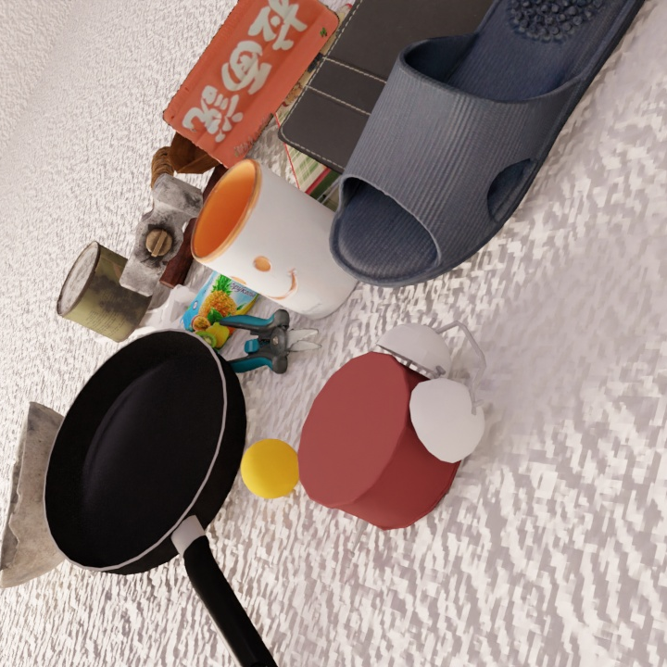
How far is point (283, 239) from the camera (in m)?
0.587
